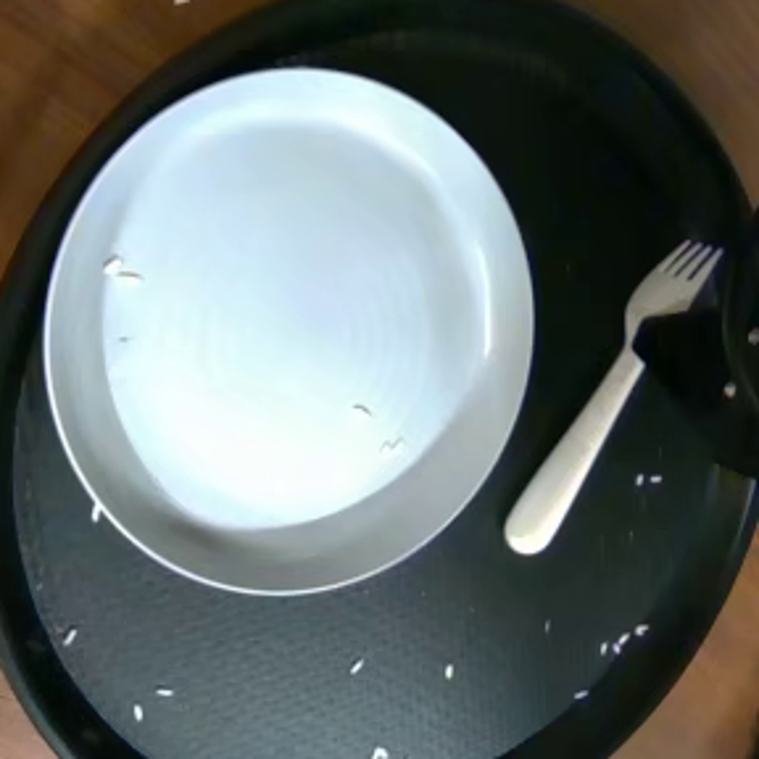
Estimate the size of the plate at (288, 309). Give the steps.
Physical span ≈ 19.4 cm
Opposite edges: (288, 69), (288, 594)
Apparent span = 594 - 69 = 525 px
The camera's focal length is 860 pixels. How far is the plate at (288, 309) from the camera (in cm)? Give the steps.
Distance = focal length * physical span / apparent span = 860 * 19.4 / 525 = 31.8 cm
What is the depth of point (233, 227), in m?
0.299
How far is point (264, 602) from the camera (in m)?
0.346
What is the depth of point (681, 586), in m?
0.436
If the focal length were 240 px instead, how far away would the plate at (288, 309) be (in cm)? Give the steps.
Distance = focal length * physical span / apparent span = 240 * 19.4 / 525 = 8.9 cm
